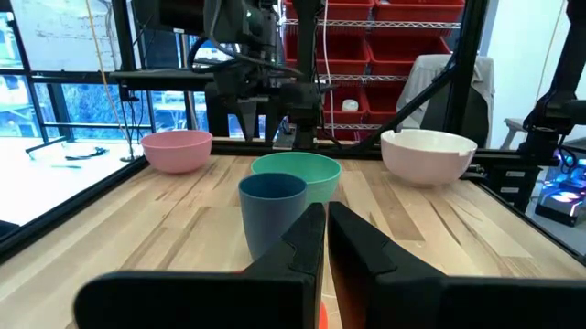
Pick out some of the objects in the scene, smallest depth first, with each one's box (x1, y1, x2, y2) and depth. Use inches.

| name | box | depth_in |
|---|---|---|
| blue cup | [239, 173, 307, 260] | 11.7 |
| white bowl | [381, 129, 478, 186] | 21.5 |
| pink bowl | [141, 131, 212, 174] | 22.8 |
| red plastic bin | [368, 36, 450, 76] | 82.8 |
| red plastic bin | [323, 87, 368, 124] | 83.5 |
| red plastic bin | [285, 35, 370, 75] | 83.5 |
| red plastic bin | [365, 82, 405, 124] | 86.9 |
| whiteboard | [12, 0, 121, 71] | 110.6 |

